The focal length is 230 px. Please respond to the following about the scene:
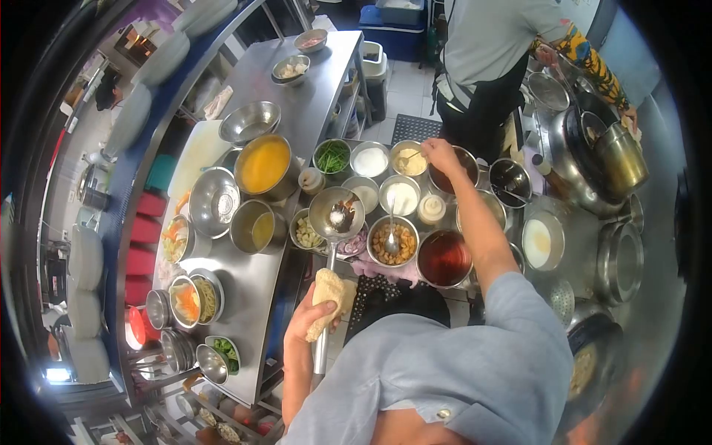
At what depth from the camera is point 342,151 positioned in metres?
0.727

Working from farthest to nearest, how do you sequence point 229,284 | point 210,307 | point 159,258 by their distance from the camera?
point 159,258, point 229,284, point 210,307

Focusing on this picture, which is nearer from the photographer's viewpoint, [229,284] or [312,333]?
[312,333]

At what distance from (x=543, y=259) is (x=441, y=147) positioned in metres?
0.485

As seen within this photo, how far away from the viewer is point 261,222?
2.264ft

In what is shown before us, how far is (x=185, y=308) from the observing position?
0.586 meters

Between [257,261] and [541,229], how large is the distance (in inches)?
35.36

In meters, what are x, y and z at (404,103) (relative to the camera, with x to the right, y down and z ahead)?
(0.458, -0.942, 1.553)

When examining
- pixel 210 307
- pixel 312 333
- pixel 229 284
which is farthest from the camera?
pixel 229 284

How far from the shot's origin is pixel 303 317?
1.317ft

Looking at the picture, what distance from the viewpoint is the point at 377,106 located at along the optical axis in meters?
1.362

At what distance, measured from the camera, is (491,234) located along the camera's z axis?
36.3 cm

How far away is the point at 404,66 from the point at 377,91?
2.236 feet

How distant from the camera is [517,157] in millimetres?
618

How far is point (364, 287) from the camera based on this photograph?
136.0 centimetres

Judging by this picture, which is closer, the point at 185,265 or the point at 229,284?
the point at 229,284

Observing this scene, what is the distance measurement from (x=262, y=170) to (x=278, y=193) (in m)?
0.087

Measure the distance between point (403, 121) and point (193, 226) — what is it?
58.80 inches

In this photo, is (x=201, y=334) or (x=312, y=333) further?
(x=201, y=334)

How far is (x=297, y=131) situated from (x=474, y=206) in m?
0.668

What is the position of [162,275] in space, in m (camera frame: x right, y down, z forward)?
(-0.794, 0.219, 0.733)

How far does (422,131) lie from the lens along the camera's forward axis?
1.455m

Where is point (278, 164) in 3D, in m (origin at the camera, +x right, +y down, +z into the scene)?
(-0.197, -0.177, 0.633)
